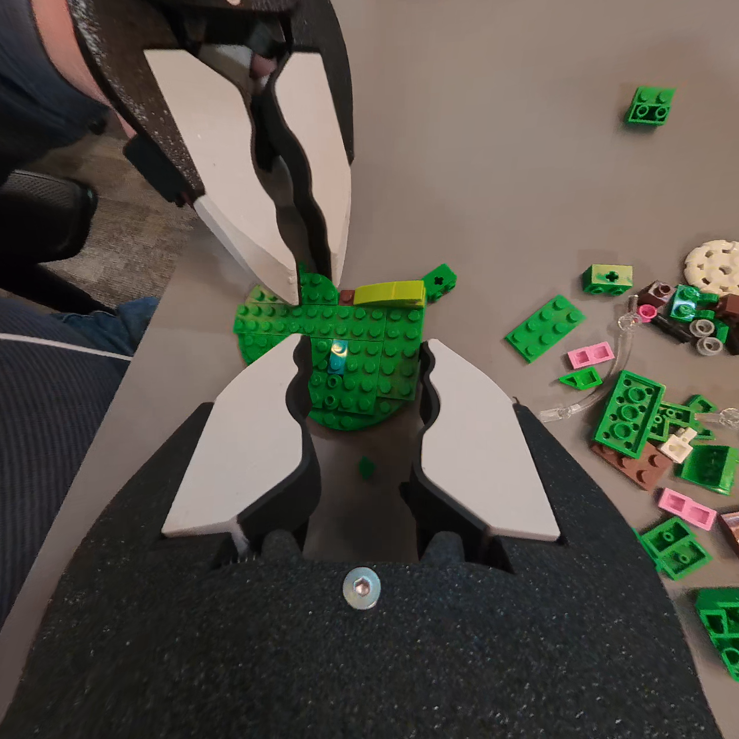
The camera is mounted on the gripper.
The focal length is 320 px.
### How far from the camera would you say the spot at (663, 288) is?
5.4 in

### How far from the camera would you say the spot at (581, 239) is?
6.2 in

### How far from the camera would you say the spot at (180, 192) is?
4.7 in

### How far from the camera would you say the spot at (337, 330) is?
5.8 in

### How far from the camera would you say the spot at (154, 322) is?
7.1 in

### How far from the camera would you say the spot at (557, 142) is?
6.7 in

